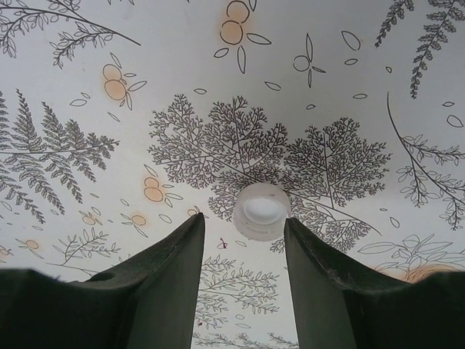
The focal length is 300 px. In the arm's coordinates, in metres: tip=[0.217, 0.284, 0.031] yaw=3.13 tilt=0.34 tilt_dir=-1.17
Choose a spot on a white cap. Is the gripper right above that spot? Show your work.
White cap: at (262, 209)
Going straight down, the gripper lands at: (248, 204)
Error right in the image ~ 0.007 m
Error up in the image ~ -0.002 m
Image right, in the arm's axes = (cos(yaw), sin(yaw)) = (cos(3.13), sin(3.13)) = (-1.000, 0.012)
Image up, in the arm's axes = (-sin(yaw), cos(yaw)) = (-0.012, -1.000)
Move = error right * image right + error up * image up = 0.007 * (-1.000, 0.012) + (-0.002) * (-0.012, -1.000) = (-0.007, 0.002) m
Goal = tip + move = (0.217, 0.284) + (-0.007, 0.002) = (0.210, 0.286) m
Distance to move = sqrt((-0.007)**2 + 0.002**2) = 0.007 m
Lined up (within 0.02 m)? 0.007 < 0.02, so yes
